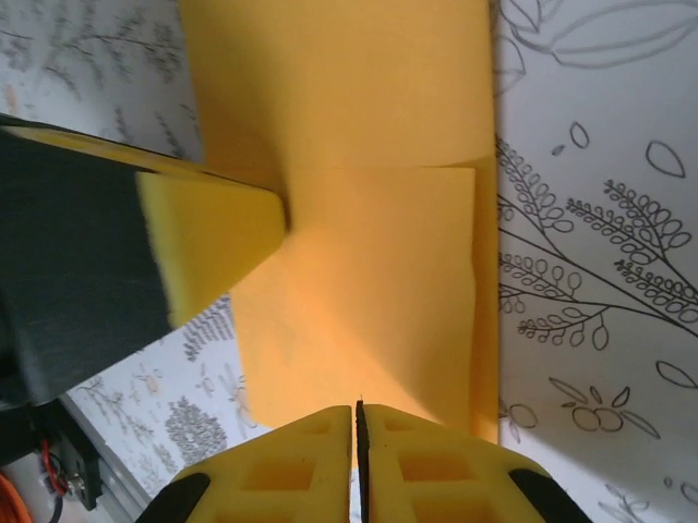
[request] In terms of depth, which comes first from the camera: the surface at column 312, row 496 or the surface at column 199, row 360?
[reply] the surface at column 312, row 496
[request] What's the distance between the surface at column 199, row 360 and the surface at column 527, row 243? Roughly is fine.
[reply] 143 millimeters
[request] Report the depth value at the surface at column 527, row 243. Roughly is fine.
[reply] 83 millimeters
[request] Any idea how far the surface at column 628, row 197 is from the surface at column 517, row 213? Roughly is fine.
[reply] 19 millimeters
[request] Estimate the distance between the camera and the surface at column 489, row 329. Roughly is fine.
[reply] 92 millimeters
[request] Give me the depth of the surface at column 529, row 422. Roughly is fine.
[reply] 92 millimeters
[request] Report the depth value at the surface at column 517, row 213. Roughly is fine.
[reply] 82 millimeters
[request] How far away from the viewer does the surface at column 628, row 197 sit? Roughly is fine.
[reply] 70 millimeters
